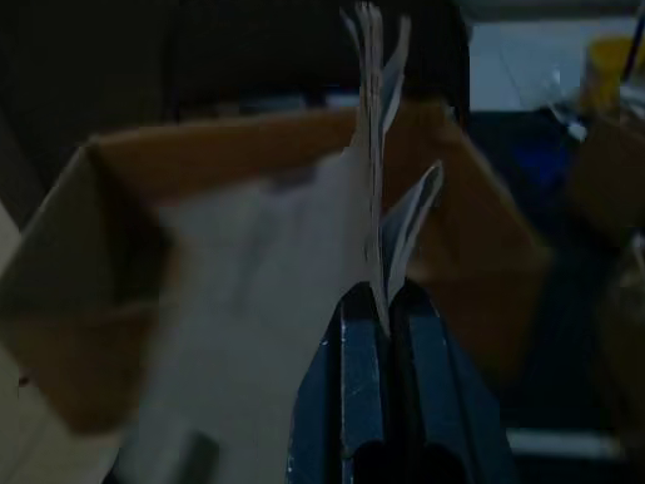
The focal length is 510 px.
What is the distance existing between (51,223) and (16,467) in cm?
64.1

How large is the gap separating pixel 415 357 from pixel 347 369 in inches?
0.41

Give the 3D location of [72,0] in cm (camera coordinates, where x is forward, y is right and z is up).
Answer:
(90.4, -44.4, 42.8)

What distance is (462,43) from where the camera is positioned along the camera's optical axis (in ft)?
2.326

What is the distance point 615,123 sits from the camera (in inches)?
41.04

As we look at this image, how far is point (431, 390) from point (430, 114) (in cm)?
60.3

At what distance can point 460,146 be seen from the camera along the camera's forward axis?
0.558 meters

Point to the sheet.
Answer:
(372,114)

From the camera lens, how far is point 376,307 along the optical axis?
8.5 cm

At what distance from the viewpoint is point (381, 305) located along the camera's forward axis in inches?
3.35

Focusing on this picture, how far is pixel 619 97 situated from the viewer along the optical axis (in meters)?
1.056

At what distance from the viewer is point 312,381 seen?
74mm

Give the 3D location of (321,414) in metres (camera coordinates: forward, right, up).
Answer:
(0.069, 0.000, -0.023)

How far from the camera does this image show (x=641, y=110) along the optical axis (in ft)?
3.344

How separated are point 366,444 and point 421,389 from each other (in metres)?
0.011
